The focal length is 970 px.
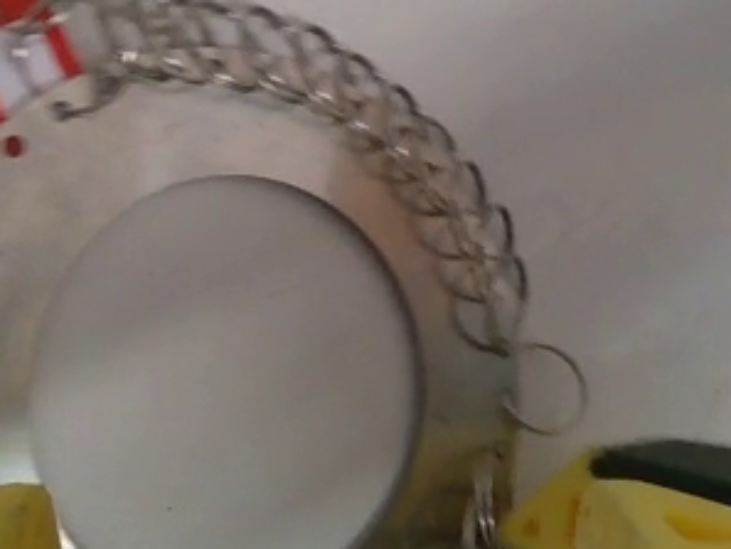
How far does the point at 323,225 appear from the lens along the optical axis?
0.21m

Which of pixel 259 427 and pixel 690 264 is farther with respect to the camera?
pixel 690 264

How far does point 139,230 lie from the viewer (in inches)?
7.50

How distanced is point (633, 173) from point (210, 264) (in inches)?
4.96

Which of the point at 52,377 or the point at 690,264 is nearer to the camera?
the point at 52,377

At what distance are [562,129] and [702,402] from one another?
0.08 metres

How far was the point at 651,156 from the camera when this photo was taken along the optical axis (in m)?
0.27

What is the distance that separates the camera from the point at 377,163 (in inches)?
8.72

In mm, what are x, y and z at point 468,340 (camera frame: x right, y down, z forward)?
(24, 15, 231)

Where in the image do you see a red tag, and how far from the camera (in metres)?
(1, 55), 0.178 metres

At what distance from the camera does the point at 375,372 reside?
217 millimetres

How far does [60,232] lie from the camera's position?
0.18 m

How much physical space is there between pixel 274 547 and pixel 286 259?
5.9 cm

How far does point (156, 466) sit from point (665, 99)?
174mm

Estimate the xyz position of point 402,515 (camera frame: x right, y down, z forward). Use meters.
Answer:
(0.008, 0.052, 0.218)

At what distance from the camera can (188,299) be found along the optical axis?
19.5 cm

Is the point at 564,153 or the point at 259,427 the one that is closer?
the point at 259,427

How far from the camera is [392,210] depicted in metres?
0.22
